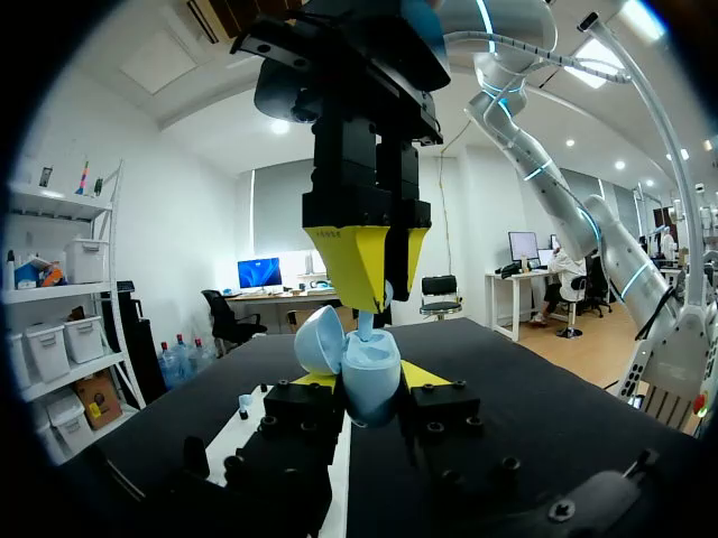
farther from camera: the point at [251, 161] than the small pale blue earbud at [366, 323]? yep
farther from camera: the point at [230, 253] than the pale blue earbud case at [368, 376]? yep
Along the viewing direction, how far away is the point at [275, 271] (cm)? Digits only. 276
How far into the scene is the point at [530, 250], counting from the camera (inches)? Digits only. 95
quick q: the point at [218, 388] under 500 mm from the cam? yep
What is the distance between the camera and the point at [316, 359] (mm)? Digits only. 91
